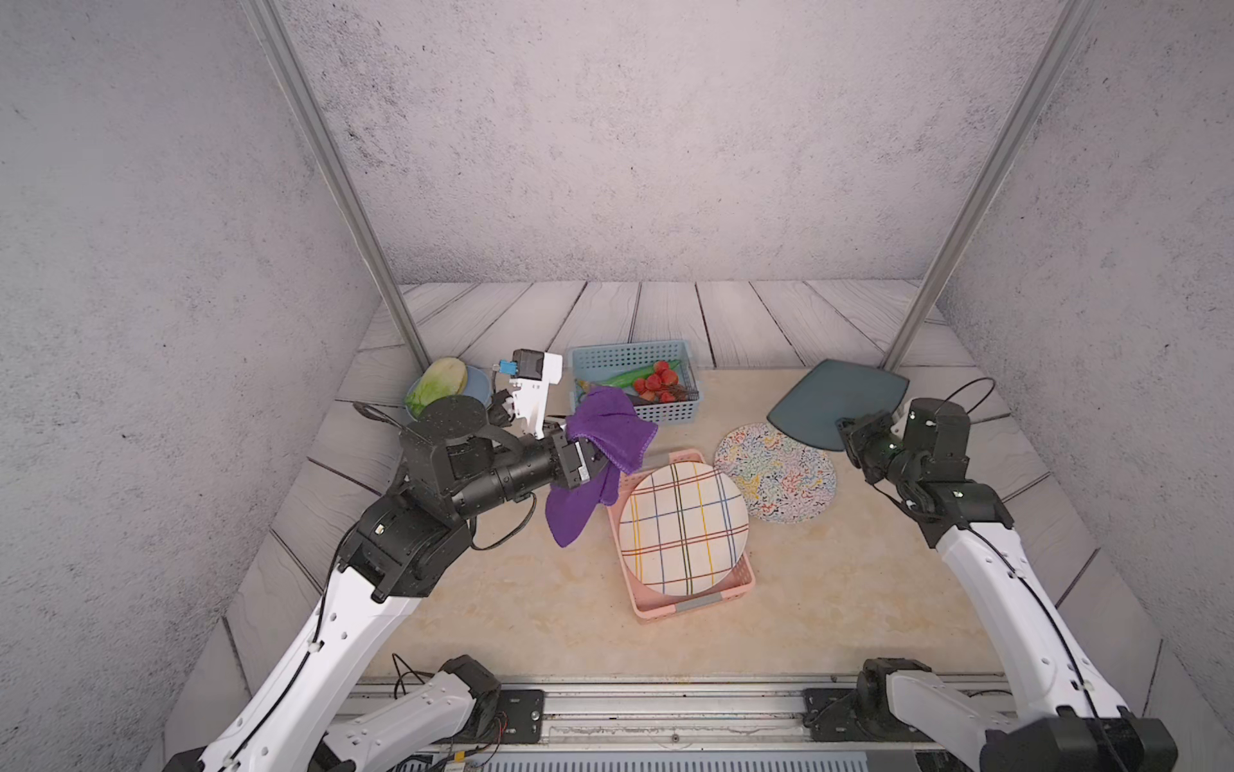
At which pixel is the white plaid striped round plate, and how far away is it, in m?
(684, 529), 0.905 m
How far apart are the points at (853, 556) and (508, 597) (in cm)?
64.7
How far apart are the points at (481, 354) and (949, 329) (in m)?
1.08
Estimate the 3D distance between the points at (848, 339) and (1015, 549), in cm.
80.3
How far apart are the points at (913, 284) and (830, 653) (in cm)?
79.9
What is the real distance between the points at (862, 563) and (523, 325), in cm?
89.1
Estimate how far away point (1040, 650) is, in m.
0.42
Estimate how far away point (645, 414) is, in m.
1.08
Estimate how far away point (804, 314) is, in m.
1.15
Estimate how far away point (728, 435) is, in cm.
109.4
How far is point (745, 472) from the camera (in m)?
1.03
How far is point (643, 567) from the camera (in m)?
0.90
